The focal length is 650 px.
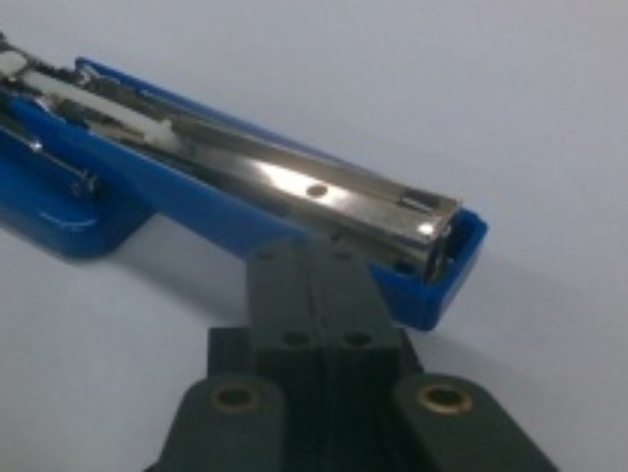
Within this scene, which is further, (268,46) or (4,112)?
(268,46)

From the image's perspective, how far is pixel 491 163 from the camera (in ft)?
0.64

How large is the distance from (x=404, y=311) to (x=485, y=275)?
5.2 centimetres

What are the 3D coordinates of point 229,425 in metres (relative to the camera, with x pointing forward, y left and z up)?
(0.064, 0.008, -0.019)

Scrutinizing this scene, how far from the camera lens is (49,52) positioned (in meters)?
0.23

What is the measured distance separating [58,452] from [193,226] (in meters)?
0.06

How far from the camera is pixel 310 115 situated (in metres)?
0.21

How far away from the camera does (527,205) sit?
184mm

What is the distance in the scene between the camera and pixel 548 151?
0.653 ft

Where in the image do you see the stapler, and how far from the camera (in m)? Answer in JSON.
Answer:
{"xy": [205, 175], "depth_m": 0.140}

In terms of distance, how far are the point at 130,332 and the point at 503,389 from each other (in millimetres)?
83

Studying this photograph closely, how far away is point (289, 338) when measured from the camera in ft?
0.25

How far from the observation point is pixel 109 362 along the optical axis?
5.57 inches

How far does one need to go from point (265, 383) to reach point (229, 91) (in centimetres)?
15.8

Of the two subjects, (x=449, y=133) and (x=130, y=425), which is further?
(x=449, y=133)

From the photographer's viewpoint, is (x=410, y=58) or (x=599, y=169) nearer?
(x=599, y=169)

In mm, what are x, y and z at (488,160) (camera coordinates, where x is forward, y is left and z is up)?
(195, -49, 21)

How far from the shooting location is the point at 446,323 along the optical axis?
0.508ft
